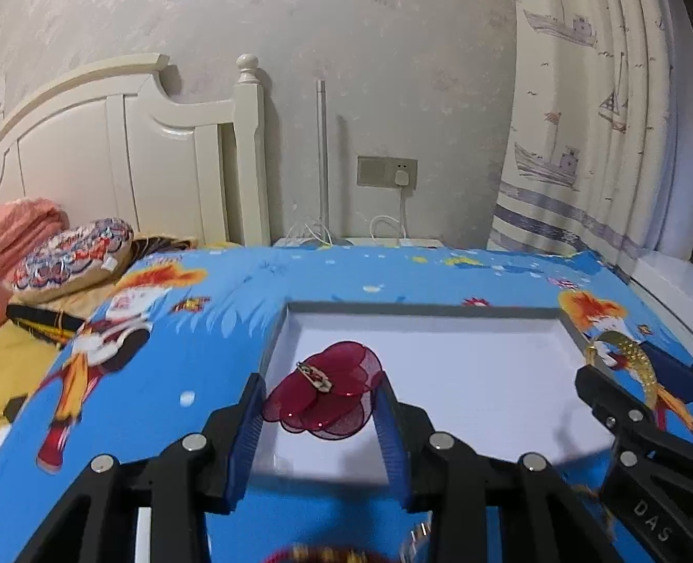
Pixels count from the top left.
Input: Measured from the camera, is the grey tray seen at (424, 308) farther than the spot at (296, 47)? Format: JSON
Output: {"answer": false}
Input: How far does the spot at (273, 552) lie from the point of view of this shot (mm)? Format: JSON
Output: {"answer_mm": 120}
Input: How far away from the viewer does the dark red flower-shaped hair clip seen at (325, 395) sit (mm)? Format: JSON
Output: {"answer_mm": 101}
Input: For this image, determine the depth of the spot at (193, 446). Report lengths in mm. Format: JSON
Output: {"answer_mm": 65}
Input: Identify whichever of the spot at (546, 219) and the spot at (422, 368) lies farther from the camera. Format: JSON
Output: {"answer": "spot at (546, 219)"}
